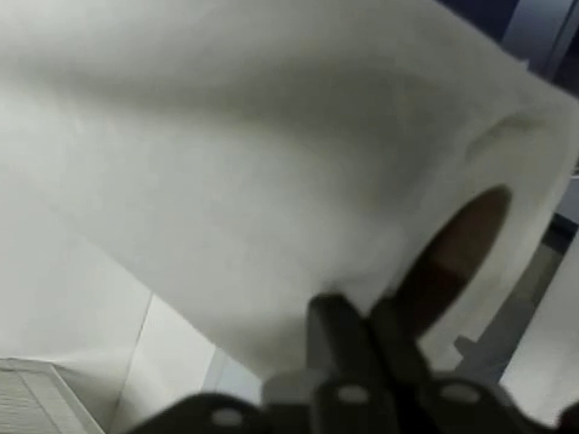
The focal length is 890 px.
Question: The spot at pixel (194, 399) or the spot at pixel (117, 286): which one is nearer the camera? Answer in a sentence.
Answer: Between the spot at pixel (194, 399) and the spot at pixel (117, 286), the lens is nearest to the spot at pixel (194, 399).

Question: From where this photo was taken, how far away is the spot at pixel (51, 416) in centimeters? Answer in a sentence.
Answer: The range from the camera to the spot at pixel (51, 416) is 73.9 cm.

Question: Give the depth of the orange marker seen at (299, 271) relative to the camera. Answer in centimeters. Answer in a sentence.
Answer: This image doesn't seem to have an orange marker in it.

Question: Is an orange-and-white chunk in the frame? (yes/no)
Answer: No.

